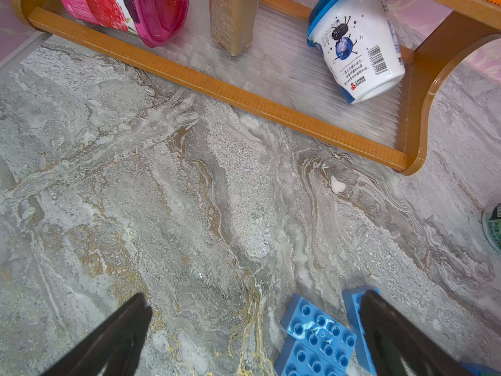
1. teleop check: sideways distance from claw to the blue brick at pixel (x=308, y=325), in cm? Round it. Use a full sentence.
Lining my fingers up with the blue brick at pixel (x=308, y=325) takes a sideways move of 5 centimeters right.
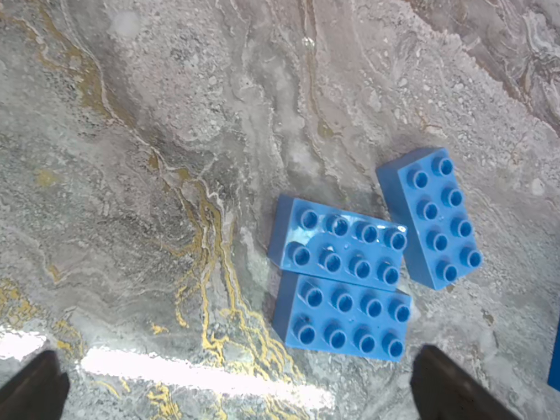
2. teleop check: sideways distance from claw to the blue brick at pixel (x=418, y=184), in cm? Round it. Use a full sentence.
Lining my fingers up with the blue brick at pixel (x=418, y=184) takes a sideways move of 9 centimeters right.
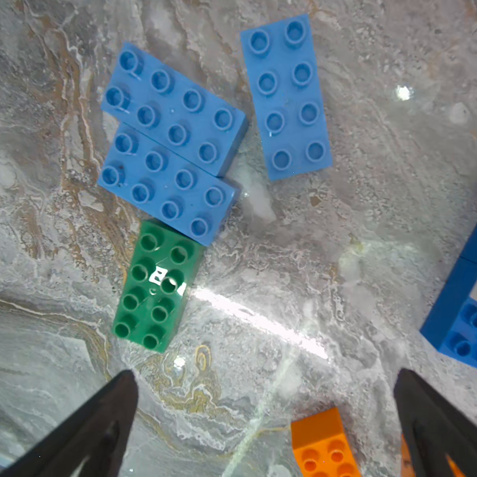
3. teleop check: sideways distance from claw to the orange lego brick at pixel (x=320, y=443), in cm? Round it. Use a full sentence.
Lining my fingers up with the orange lego brick at pixel (x=320, y=443) takes a sideways move of 3 centimeters right.
